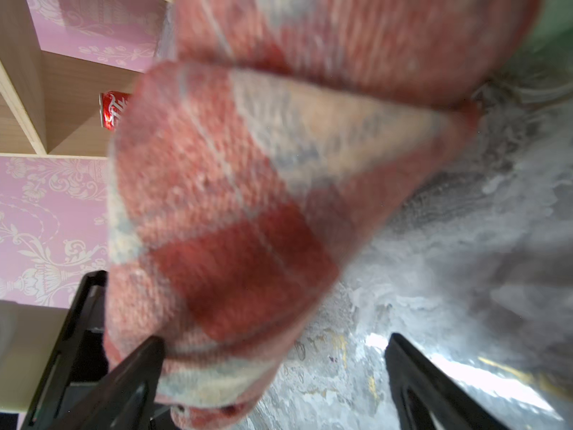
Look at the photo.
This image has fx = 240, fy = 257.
Q1. I need to know: is the spot at x=16, y=268 nearer the camera than the spot at x=515, y=51 is?
A1. No.

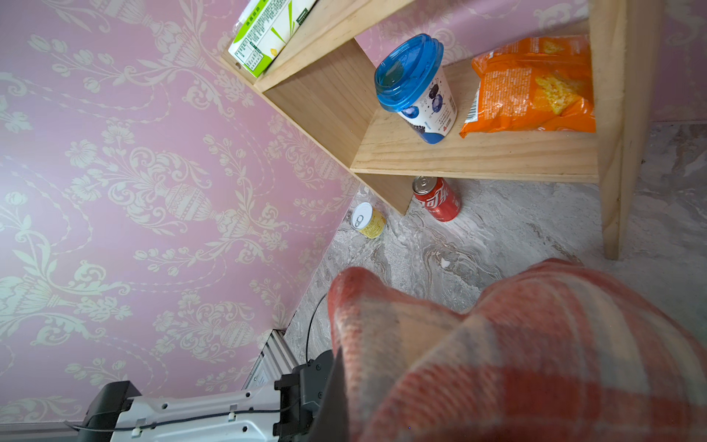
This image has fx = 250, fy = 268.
Q2. I need to know: is the spot at x=128, y=392 nearer the camera than the spot at x=641, y=199 is?
A2. Yes.

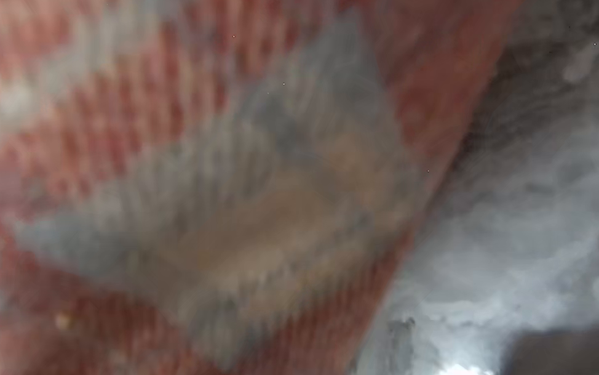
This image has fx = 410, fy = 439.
Q3. I need to know: is the spot at x=433, y=324 nearer the camera than the spot at x=566, y=206 is?
A3. No.

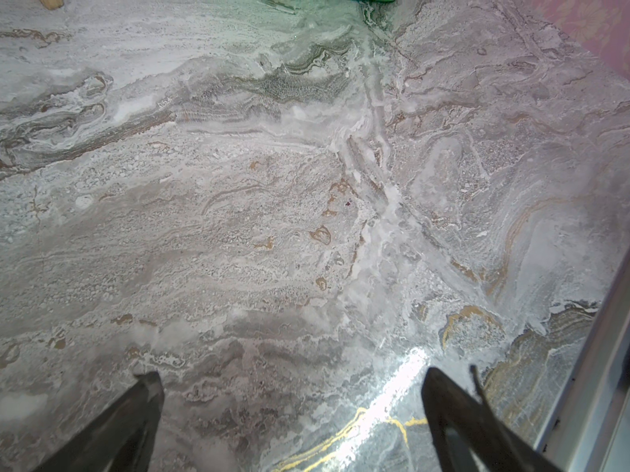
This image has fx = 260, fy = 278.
Q4. I need to know: is the spot at x=458, y=123 nearer the camera than the spot at x=58, y=313 is?
A4. No.

